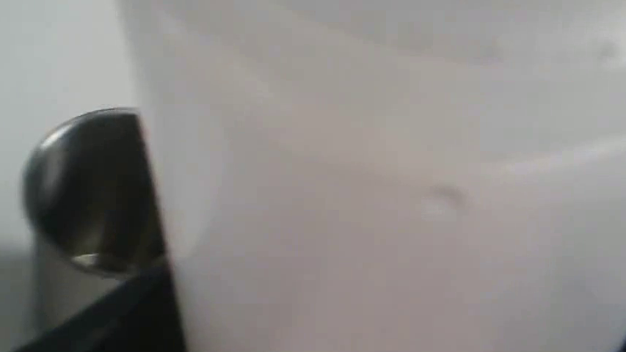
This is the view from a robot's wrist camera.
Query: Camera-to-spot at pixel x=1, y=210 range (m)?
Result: Approx. 0.417 meters.
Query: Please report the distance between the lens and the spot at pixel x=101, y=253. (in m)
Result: Approx. 0.406 meters.
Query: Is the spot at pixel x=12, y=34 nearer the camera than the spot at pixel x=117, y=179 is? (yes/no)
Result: No.
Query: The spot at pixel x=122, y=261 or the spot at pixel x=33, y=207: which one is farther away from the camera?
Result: The spot at pixel x=122, y=261.
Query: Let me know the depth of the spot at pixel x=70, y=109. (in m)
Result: Approx. 0.475 meters.
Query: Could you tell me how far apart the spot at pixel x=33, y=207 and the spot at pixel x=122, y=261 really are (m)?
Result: Approx. 0.111 meters.
